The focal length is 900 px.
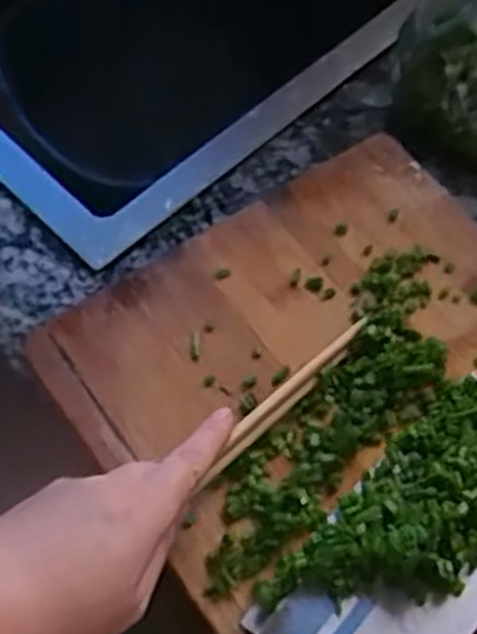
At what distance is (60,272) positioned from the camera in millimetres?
541

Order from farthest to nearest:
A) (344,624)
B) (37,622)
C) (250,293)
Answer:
(250,293) → (344,624) → (37,622)

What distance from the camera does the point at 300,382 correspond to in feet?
1.54

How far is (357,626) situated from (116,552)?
12.6 cm

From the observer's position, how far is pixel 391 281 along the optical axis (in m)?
0.51

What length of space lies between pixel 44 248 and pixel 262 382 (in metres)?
0.17

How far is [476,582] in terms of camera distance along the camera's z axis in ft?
1.36

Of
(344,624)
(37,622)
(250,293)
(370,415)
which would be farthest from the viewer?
(250,293)

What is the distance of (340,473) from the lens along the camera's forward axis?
44.7cm

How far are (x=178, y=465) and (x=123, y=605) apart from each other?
69 mm

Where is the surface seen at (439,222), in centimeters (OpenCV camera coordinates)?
(11.8, -5.5, 52.4)

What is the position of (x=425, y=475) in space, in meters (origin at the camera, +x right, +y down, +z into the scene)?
(0.094, 0.079, 0.441)

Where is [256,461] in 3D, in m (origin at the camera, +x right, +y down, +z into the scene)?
(0.009, 0.074, 0.454)

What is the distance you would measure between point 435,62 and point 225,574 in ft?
1.11

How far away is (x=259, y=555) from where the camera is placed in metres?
0.43

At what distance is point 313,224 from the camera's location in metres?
0.53

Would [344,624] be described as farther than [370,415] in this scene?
No

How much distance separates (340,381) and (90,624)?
18.3cm

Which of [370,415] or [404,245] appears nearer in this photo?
[370,415]

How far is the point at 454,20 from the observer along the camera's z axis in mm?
557

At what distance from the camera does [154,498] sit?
1.268ft

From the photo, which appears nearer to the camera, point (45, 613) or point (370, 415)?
point (45, 613)

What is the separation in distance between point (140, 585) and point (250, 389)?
13.8cm
